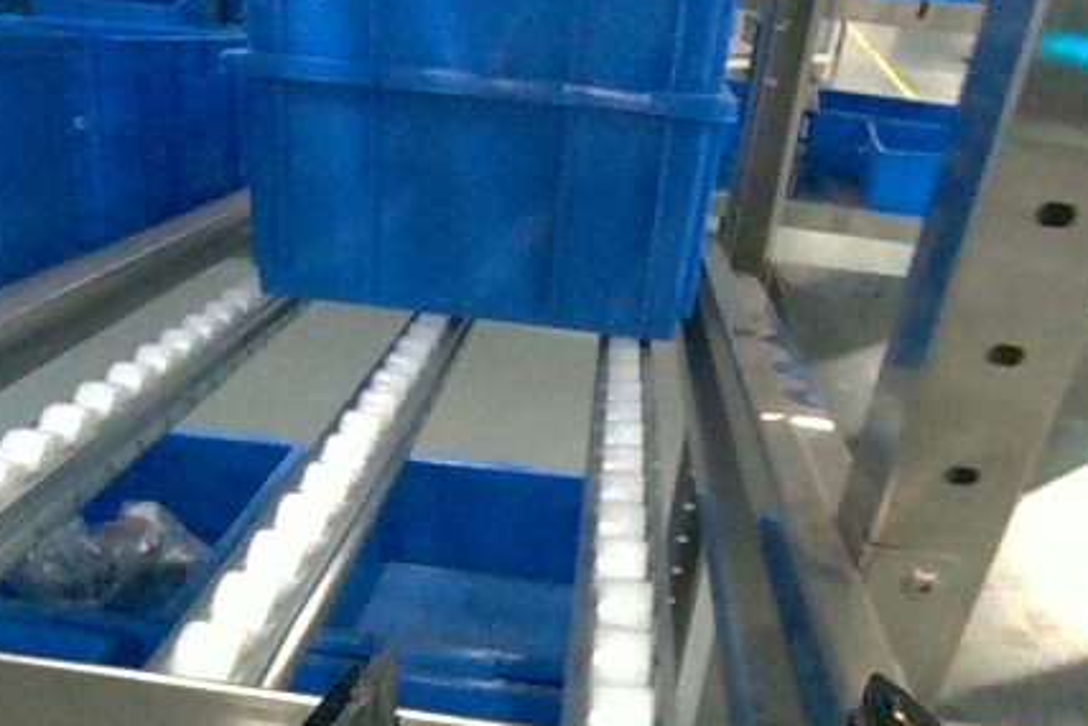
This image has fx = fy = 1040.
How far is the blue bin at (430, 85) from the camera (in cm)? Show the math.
Real size ≈ 31.1 cm
Opposite edges: (252, 81), (724, 93)
Size in the image = √((724 - 252)² + (93 - 81)²) = 472 px
Distance from the camera = focal length · real size / size in the image = 1040 · 31.1 / 472 = 68.5 cm
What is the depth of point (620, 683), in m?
0.37
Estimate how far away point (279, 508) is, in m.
0.45
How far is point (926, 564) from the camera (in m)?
0.39
